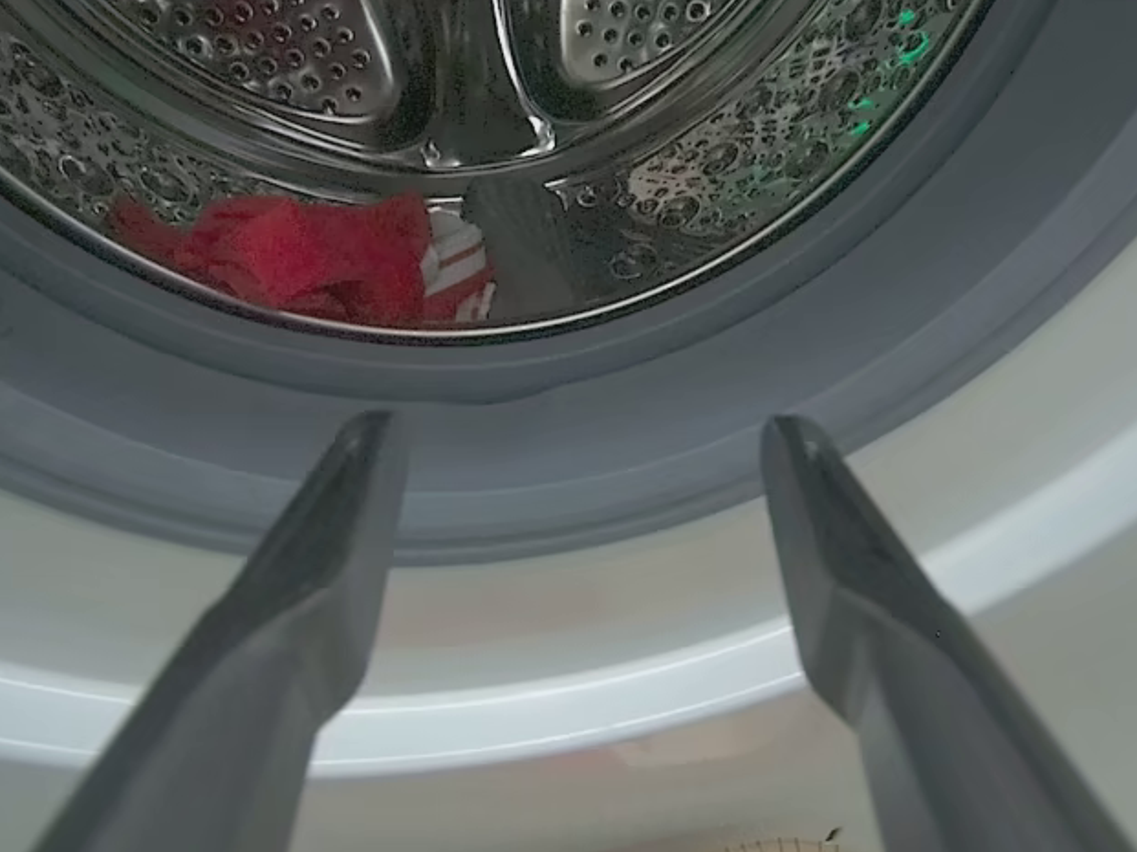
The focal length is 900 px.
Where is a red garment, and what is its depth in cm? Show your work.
Location: (301, 257)
Endpoints: (152, 260), (422, 260)
Size in pixels = 422 − 152 = 270 px
Real size ≈ 7.7 cm
Distance = focal length × real size / size in pixels = 900 × 7.7 / 270 = 25.7 cm
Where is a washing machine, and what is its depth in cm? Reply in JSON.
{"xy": [1026, 50], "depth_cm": 19.6}
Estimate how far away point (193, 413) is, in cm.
20.7
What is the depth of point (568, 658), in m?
0.266
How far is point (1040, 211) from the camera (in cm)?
19.2
